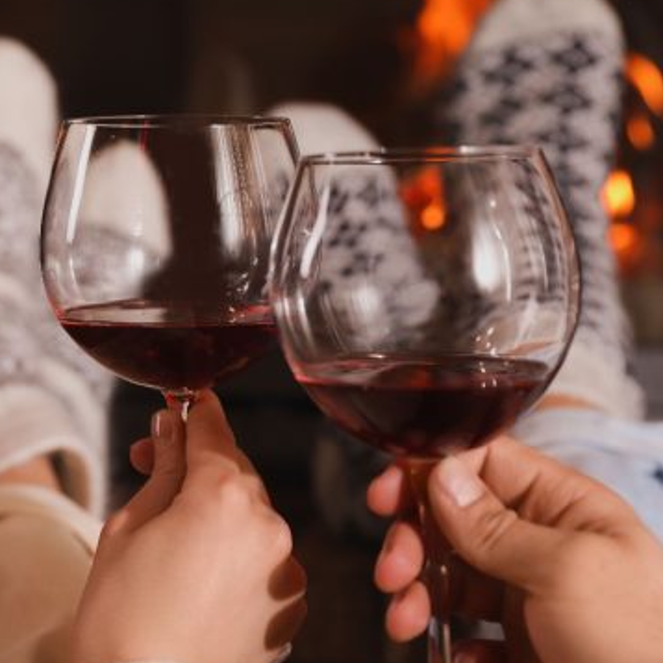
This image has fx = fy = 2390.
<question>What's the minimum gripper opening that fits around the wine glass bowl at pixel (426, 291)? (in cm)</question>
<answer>About 10.7cm</answer>
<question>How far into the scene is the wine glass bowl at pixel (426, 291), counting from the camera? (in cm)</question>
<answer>About 85.2cm</answer>
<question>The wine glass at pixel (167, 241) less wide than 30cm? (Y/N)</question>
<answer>Y</answer>
